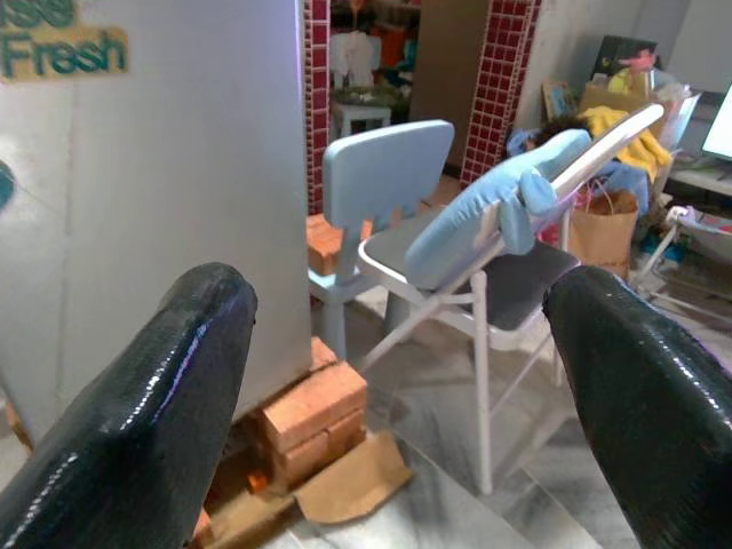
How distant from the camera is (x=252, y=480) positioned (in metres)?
0.915

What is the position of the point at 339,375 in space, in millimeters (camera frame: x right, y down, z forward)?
(-57, 219, 941)

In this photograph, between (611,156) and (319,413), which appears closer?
(611,156)

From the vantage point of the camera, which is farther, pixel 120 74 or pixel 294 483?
pixel 294 483

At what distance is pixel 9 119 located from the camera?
430 millimetres

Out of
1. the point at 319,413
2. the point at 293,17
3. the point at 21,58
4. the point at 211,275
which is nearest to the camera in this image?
the point at 211,275

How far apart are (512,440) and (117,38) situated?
1040 millimetres

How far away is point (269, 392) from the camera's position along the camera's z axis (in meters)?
0.859

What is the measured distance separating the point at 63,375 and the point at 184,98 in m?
0.369

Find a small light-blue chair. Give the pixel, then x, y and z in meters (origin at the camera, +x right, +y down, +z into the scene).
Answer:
[383, 184], at (0.036, -0.176, 0.973)

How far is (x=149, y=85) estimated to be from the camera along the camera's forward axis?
0.506m

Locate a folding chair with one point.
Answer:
(492, 287)

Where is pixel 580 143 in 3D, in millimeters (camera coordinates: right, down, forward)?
(389, -227, 838)

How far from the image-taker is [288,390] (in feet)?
2.962

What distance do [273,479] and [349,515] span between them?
16.8 cm

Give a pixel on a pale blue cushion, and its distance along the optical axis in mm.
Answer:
(460, 222), 695 mm

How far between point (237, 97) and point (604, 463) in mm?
606

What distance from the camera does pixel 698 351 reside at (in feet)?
0.223

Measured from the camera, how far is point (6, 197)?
0.454 meters

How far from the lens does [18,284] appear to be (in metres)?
0.493
